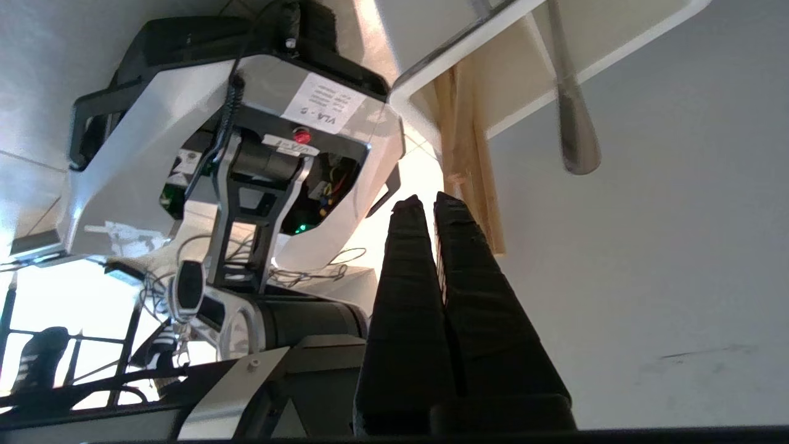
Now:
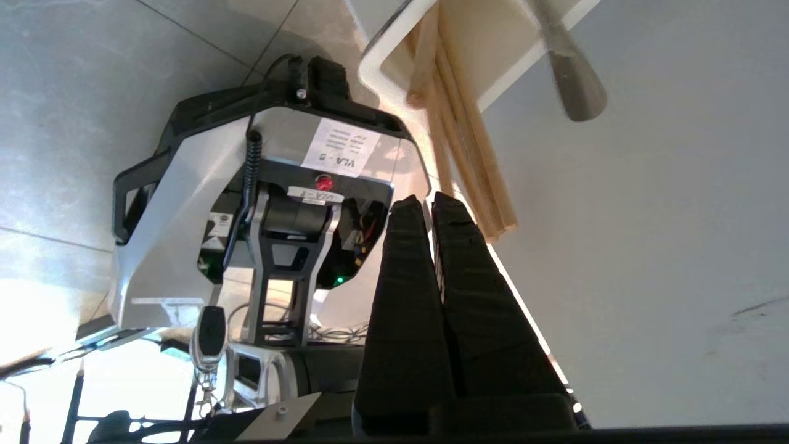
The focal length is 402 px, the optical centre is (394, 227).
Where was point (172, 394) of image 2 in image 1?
[114, 314]
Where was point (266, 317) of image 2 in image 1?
[226, 256]
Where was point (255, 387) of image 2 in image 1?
[217, 328]
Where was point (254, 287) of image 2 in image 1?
[218, 228]
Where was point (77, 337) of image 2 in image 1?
[12, 251]
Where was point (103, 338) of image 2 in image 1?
[42, 255]
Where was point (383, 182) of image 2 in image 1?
[361, 142]
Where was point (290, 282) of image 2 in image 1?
[253, 226]
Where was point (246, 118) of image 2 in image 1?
[231, 62]
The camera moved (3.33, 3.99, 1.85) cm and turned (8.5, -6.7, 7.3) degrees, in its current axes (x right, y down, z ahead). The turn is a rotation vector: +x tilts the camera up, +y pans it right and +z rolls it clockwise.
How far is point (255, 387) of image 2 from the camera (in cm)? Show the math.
Match in image 1: (217, 328)
Lens distortion: small
Without the rotation = (217, 328) rotated by (-8.5, 6.7, -7.3) degrees = (281, 408)
Shift in x = 281 - 255 = 26 px
Pixels from centre = 281 - 394 = -113 px
Depth = (focal length * move right - pixels from centre * move ahead) / shift = (402 * 3.33 - (-113) * 1.85) / 26 = (1338.66 - (-209.05)) / 26 = 1547.71 / 26 = 59.5 cm
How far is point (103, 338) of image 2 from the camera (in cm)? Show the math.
Match in image 1: (42, 255)
Lens distortion: small
Without the rotation = (42, 255) rotated by (-8.5, 6.7, -7.3) degrees = (119, 350)
Shift in x = 119 - 103 = 16 px
Pixels from centre = 119 - 394 = -275 px
Depth = (focal length * move right - pixels from centre * move ahead) / shift = (402 * 3.33 - (-275) * 1.85) / 16 = (1338.66 - (-508.75)) / 16 = 1847.41 / 16 = 115.5 cm
